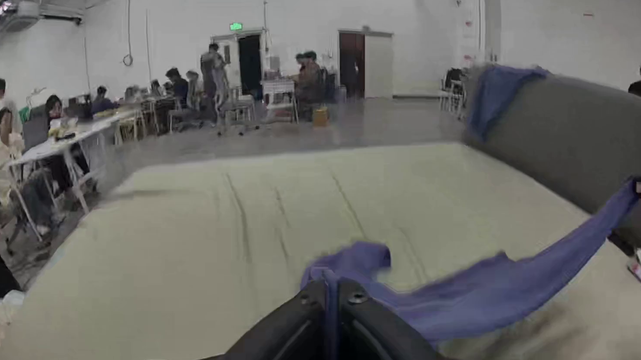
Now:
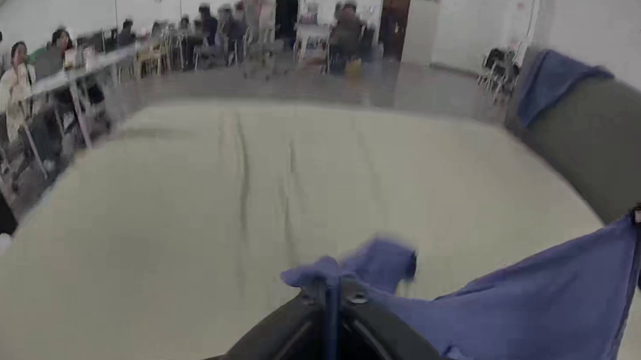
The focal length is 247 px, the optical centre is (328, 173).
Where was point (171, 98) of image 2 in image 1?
[152, 162]
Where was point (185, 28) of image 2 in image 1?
[157, 92]
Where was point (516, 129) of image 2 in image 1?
[472, 141]
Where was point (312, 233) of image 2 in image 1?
[306, 254]
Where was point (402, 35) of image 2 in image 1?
[362, 74]
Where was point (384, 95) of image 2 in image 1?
[353, 132]
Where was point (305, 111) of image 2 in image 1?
[283, 160]
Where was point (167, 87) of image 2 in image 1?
[147, 152]
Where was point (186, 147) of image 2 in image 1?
[185, 203]
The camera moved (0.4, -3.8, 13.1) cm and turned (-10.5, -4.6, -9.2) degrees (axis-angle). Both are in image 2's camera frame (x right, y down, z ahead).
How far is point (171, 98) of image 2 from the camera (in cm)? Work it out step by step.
Match in image 1: (152, 162)
Lens distortion: too large to triangulate
Depth by eye ≈ 272.0 cm
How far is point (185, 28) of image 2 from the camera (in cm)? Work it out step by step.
Match in image 1: (157, 92)
Lens distortion: too large to triangulate
Depth by eye ≈ 370.2 cm
